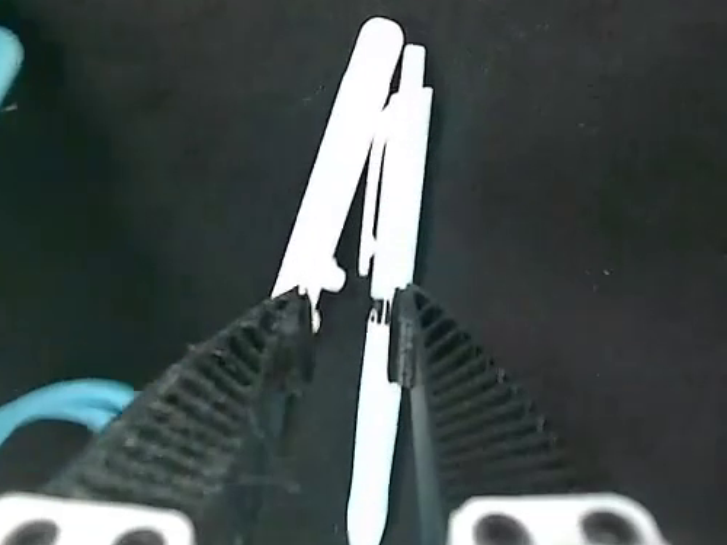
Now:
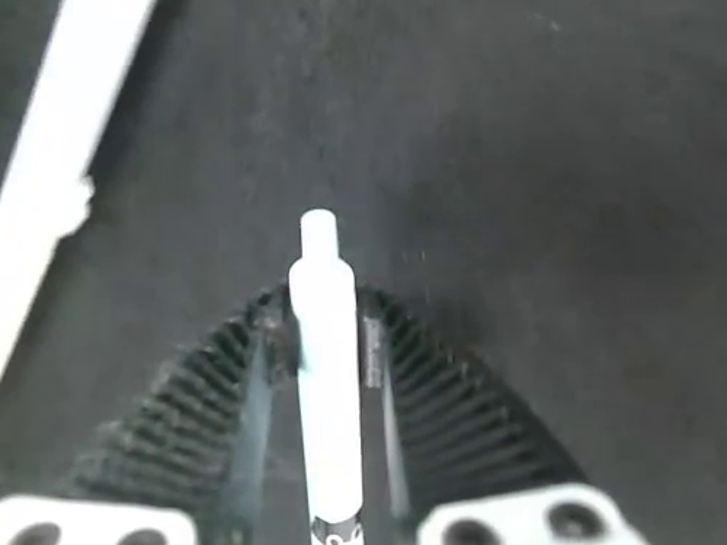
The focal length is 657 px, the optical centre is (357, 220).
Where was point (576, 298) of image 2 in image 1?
out of view
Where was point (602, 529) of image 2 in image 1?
on the gripper
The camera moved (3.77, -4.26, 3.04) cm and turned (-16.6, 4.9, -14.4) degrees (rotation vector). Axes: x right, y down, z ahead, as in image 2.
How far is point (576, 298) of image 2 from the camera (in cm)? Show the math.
Same point in image 1: out of view, so can't triangulate
Depth ≈ 15.3 cm
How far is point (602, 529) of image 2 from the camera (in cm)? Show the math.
Same point in image 1: it moves with the camera, so can't triangulate
Depth ≈ 7.7 cm
